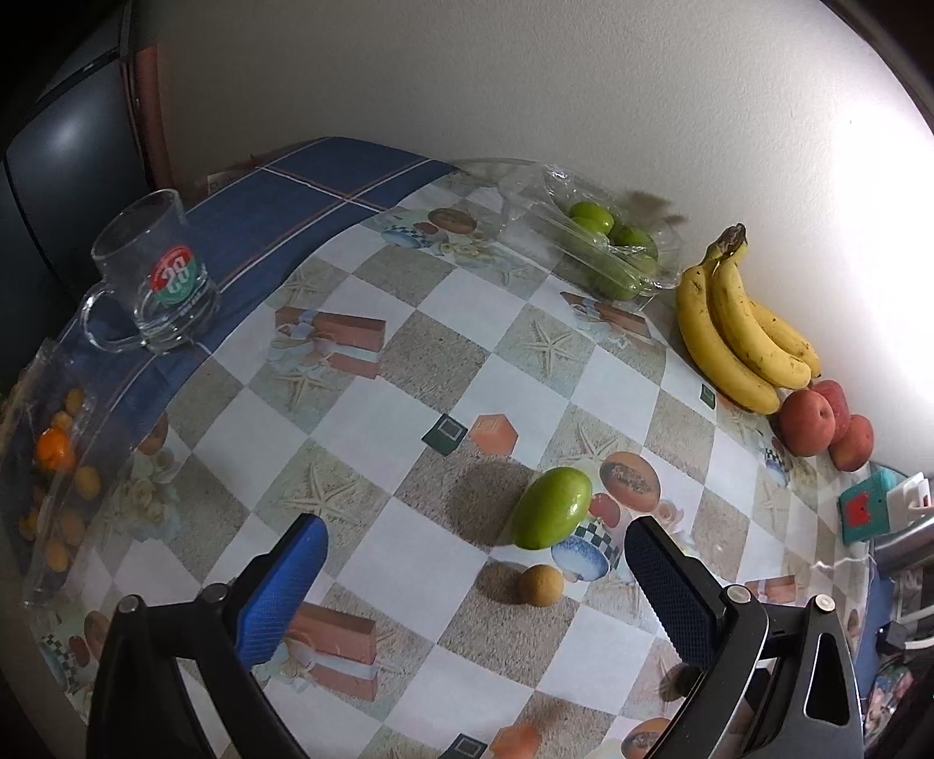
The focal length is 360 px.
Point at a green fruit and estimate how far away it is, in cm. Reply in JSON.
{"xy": [556, 501], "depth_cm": 18.3}
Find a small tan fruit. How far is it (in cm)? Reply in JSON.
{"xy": [540, 583], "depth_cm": 17.3}
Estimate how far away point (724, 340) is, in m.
0.275
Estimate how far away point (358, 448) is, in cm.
21.2
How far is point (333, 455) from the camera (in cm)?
20.7
